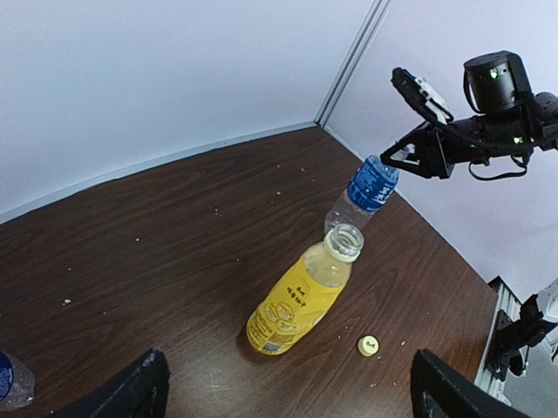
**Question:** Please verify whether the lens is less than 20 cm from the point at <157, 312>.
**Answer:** No.

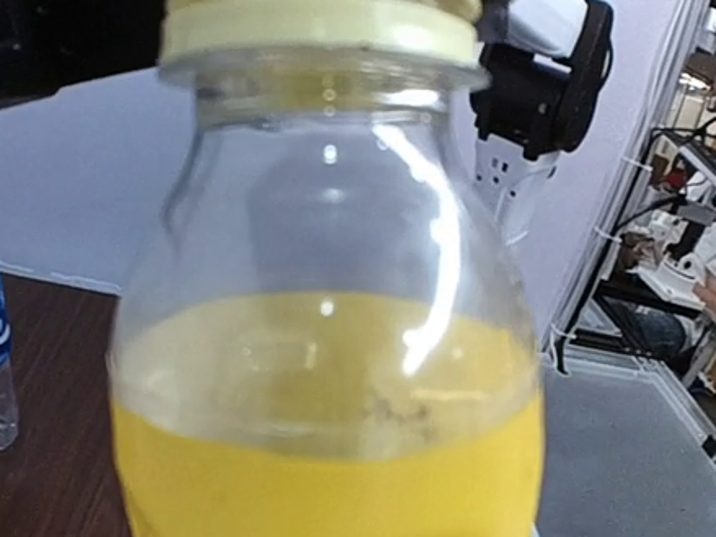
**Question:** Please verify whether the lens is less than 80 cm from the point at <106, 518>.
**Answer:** Yes.

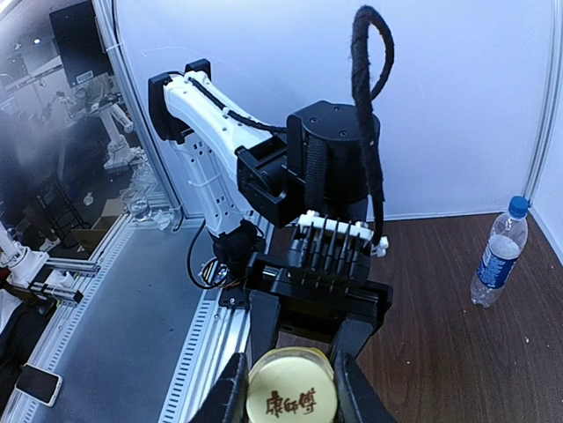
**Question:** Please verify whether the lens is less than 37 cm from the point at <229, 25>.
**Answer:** No.

